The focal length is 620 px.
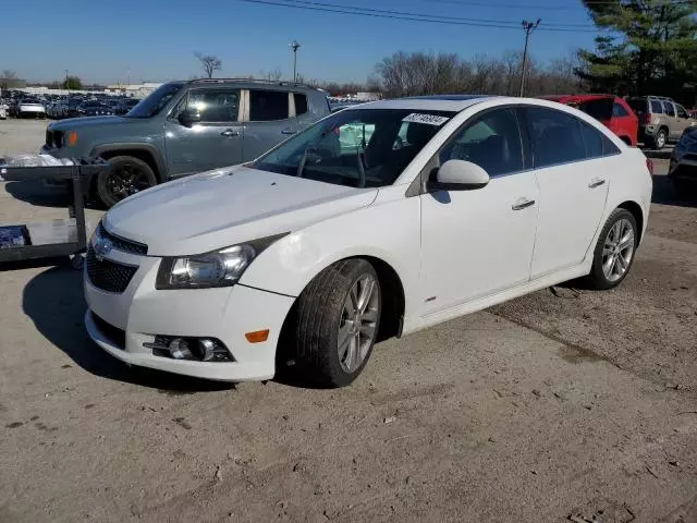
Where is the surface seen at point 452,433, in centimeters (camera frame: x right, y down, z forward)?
(52, 86, 313)

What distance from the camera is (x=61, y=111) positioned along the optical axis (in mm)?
45375

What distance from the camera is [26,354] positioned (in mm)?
3859

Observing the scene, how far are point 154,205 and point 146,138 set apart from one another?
16.7 ft

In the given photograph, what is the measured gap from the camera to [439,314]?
388 cm

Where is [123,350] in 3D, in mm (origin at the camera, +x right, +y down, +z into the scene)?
(-1182, 466, 3281)

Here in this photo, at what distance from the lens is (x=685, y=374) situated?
3.88 metres

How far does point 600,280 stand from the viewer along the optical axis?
17.2 ft

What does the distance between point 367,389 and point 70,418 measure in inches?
61.7

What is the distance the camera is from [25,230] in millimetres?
5535

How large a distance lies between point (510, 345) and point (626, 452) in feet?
4.27

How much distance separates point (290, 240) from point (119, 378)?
4.38 feet

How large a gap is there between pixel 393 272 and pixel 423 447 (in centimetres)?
101

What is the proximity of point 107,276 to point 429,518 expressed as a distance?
2071 mm

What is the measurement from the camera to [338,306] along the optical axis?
323 centimetres

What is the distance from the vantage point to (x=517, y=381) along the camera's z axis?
146 inches

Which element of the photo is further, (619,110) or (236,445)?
(619,110)

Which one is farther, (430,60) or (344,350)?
(430,60)

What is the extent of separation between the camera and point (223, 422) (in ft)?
10.4

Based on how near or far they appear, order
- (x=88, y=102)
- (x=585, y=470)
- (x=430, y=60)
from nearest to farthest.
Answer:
(x=585, y=470) → (x=88, y=102) → (x=430, y=60)

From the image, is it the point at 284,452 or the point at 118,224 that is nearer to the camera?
the point at 284,452

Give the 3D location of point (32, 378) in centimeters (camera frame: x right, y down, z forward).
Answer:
(-180, 67, 355)

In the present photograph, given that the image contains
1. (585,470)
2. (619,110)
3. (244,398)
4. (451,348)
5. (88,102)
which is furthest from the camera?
(88,102)
